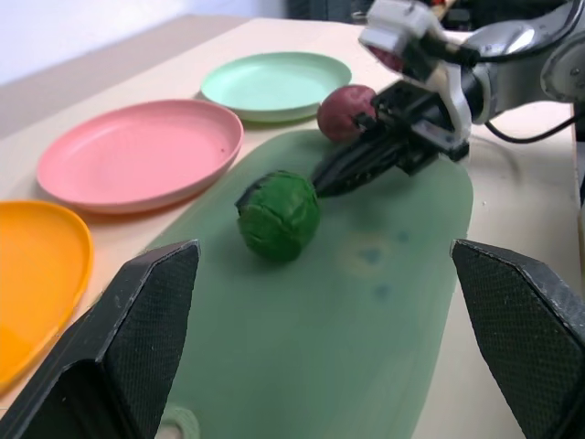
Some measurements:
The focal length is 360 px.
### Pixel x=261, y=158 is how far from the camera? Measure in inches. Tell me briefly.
From where the picture was taken, pixel x=261, y=158 is about 14.2 inches away.

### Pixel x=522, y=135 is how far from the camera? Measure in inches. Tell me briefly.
From where the picture was taken, pixel x=522, y=135 is about 13.8 inches away.

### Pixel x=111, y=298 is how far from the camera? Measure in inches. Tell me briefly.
From where the picture was taken, pixel x=111, y=298 is about 2.6 inches away.

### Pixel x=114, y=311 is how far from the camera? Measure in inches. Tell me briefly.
From where the picture was taken, pixel x=114, y=311 is about 2.5 inches away.

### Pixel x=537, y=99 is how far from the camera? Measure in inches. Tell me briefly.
From where the picture was taken, pixel x=537, y=99 is about 11.1 inches away.

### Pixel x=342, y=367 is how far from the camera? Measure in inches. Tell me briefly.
From where the picture was taken, pixel x=342, y=367 is about 7.8 inches away.

